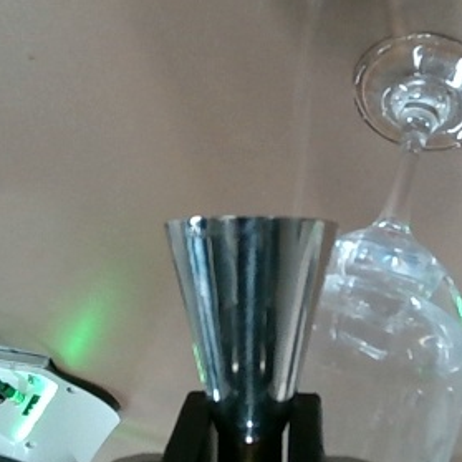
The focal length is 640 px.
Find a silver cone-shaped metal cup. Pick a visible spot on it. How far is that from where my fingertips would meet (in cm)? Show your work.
Where the fingertips would meet: pixel (251, 455), depth ≈ 16.4 cm
Silver cone-shaped metal cup: pixel (247, 270), depth ≈ 13.5 cm
Forward = object depth − fingertip depth = 13.5 − 16.4 = -2.9 cm
Right of the fingertips ≈ 0.1 cm
Down from the fingertips ≈ -5.0 cm
Total distance = √(forward² + right² + down²) = √((-2.9)² + 0.1² + (-5.0)²) = 5.8 cm
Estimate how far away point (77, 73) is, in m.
0.369
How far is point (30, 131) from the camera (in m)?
0.426
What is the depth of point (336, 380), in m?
0.219
